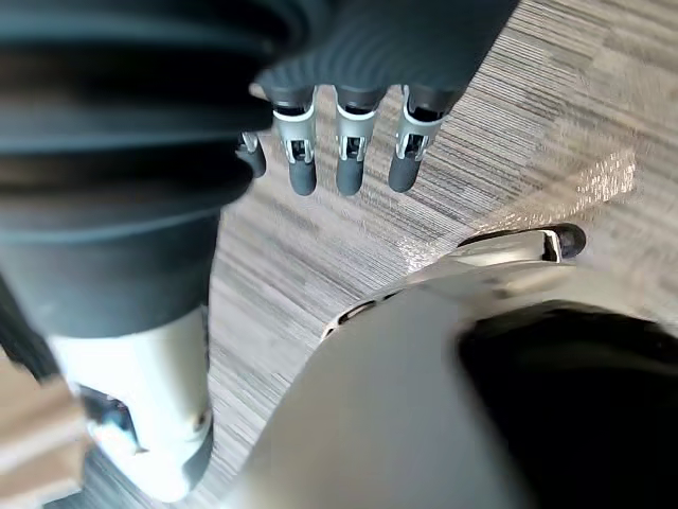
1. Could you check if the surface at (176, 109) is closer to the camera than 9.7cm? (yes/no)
Yes
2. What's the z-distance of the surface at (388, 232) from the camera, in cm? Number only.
60.0
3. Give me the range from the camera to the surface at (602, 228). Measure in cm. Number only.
49.0
